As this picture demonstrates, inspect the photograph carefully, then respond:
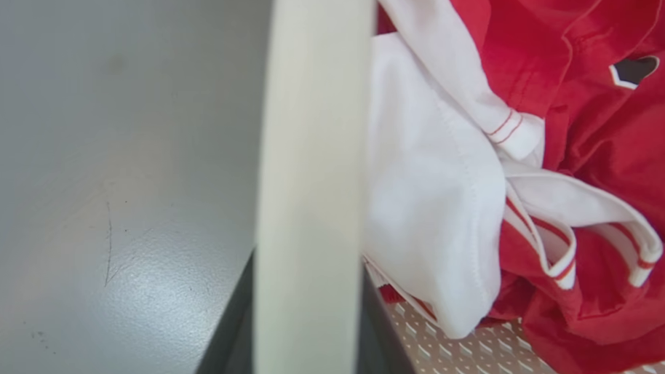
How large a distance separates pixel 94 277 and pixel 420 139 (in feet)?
0.570

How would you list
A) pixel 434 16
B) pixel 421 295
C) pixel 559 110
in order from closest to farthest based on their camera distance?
pixel 434 16 < pixel 421 295 < pixel 559 110

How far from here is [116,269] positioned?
175mm

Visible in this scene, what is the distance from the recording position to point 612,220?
141 millimetres

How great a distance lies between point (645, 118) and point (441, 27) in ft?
0.419

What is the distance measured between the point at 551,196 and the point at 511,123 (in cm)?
3.3

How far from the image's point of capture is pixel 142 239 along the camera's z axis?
0.580ft

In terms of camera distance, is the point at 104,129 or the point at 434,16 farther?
the point at 104,129

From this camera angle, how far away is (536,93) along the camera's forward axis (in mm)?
143

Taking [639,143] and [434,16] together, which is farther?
[639,143]

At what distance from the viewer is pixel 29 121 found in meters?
0.149

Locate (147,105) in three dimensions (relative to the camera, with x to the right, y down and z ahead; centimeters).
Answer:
(-9.0, -4.0, 16.3)

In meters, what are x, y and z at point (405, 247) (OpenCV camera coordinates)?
(0.026, 0.022, 0.133)

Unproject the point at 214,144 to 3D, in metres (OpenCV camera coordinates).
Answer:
(-0.060, -0.022, 0.177)

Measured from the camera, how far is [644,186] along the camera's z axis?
182mm

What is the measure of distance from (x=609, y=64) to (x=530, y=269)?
0.333 feet

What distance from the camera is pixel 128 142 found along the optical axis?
16.4 centimetres

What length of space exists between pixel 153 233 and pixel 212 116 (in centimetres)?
6.9

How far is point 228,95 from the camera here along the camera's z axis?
0.173m

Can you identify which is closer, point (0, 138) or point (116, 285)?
point (0, 138)

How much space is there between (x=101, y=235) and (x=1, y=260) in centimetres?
5.0

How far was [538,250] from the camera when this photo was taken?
13.4cm

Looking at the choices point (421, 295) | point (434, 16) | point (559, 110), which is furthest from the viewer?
point (559, 110)
